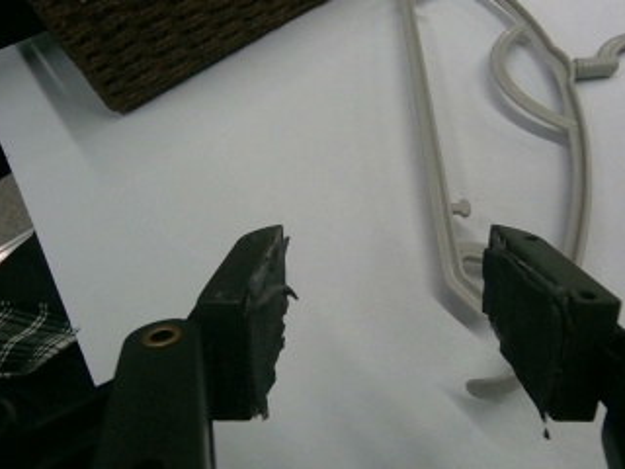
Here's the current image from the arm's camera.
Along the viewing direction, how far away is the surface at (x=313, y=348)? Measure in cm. 20.8
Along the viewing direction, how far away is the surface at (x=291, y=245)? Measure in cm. 24.8
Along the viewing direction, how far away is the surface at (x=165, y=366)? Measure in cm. 6.5
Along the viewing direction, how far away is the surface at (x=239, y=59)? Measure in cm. 37.5
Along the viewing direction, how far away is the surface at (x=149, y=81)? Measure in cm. 35.4
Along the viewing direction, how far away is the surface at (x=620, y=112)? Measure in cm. 24.7
